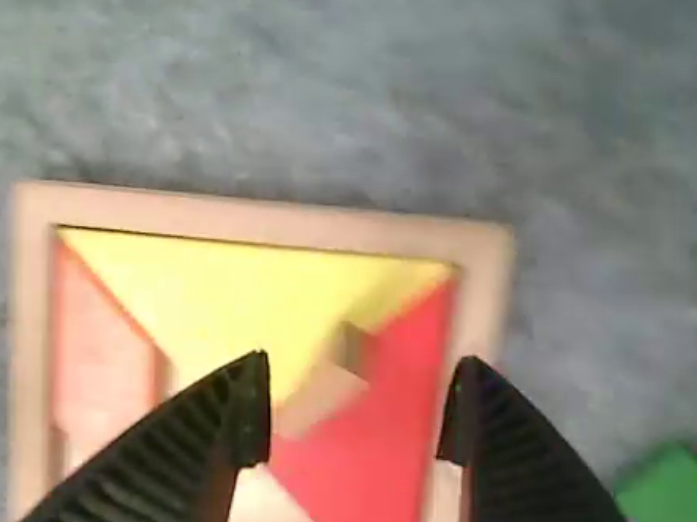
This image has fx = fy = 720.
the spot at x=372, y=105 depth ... 182 millimetres
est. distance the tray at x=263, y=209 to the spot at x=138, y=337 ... 50 millimetres
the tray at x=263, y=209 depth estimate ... 181 millimetres
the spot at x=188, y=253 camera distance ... 184 millimetres
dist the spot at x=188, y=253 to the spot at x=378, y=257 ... 49 millimetres
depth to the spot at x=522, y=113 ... 182 millimetres
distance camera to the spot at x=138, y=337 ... 191 millimetres
